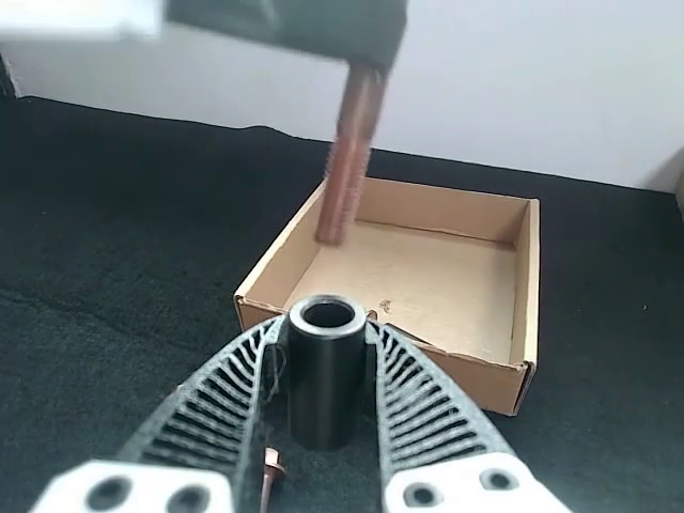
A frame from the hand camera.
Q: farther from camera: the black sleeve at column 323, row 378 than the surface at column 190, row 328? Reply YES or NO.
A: NO
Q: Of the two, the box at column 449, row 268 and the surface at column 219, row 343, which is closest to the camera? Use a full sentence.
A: Between the box at column 449, row 268 and the surface at column 219, row 343, the one closer to the camera is the surface at column 219, row 343.
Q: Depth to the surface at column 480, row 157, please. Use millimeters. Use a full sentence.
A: From where the picture was taken, the surface at column 480, row 157 is about 466 mm away.
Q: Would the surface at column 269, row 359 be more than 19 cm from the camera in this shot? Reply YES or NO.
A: NO
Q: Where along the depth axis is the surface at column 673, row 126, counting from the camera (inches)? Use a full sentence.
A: In camera coordinates, the surface at column 673, row 126 has a depth of 15.4 in.
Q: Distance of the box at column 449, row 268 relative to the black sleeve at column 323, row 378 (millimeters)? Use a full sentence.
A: Between the black sleeve at column 323, row 378 and the box at column 449, row 268, the distance is 241 mm.
